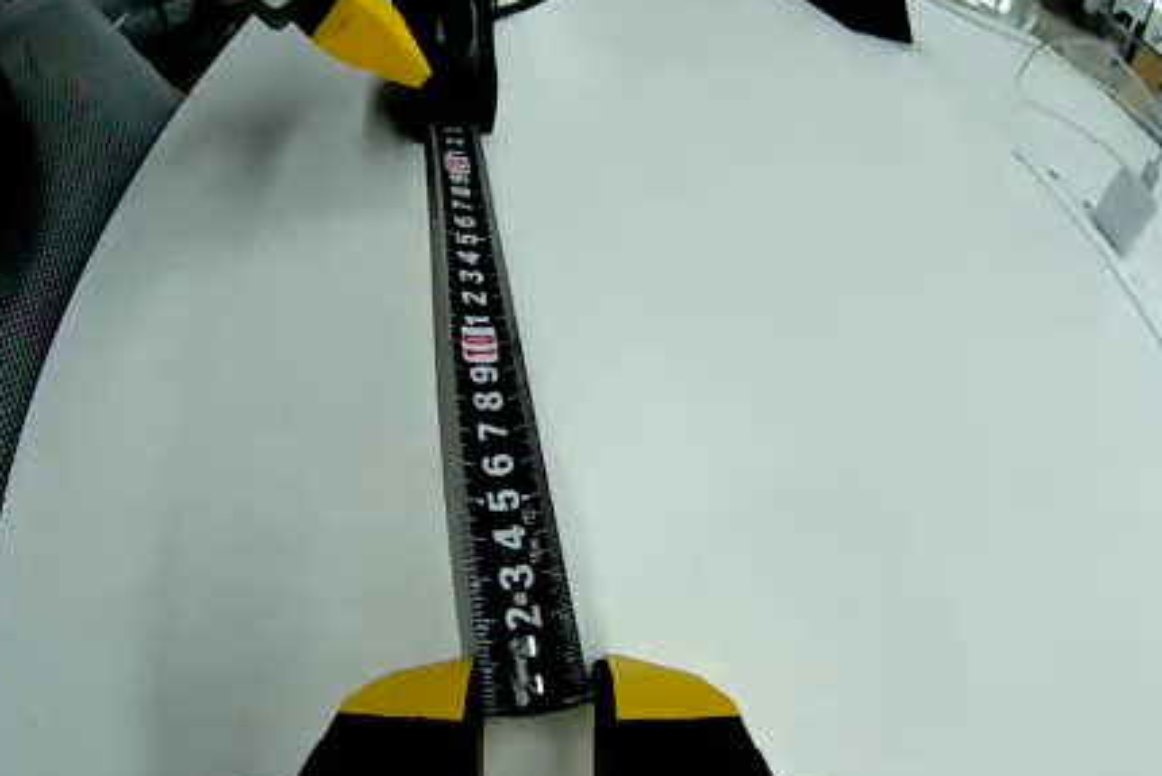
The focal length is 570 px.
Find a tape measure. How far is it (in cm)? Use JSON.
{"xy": [525, 642], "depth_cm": 11.4}
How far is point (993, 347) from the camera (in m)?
0.184
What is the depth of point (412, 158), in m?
0.247
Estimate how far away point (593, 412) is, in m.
0.170
